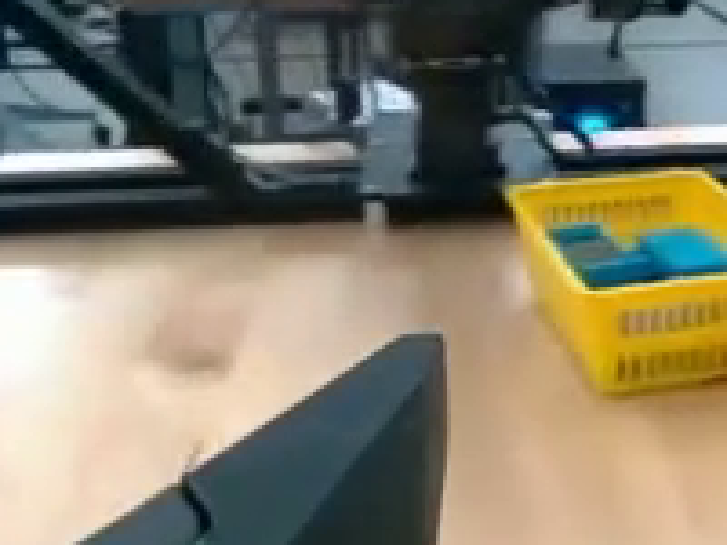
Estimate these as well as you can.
Q: In the actual world, the point at (34, 397) is how far from the point at (361, 503)?
A: 51.2 centimeters
Q: How far off is the point at (96, 259) from whoever took this picture?
A: 73.3 centimeters
Q: How far from the camera would you say the point at (110, 416) is?
A: 54.6 centimeters
Q: Distance between the point at (110, 416) and the point at (30, 474) please
A: 4.9 centimeters
Q: Of the point at (507, 172) and the point at (30, 474), which sits deeper in the scene?
A: the point at (507, 172)
Q: Estimate how far from the lens the point at (361, 503) is.
A: 8.2 centimeters
